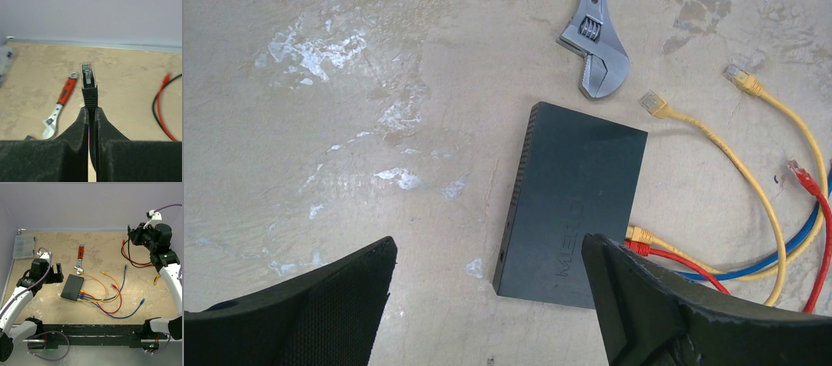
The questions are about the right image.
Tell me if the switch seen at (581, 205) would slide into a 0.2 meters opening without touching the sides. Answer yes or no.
yes
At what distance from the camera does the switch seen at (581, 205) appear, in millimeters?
Roughly 271 millimeters.
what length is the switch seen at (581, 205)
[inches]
6 inches end to end.
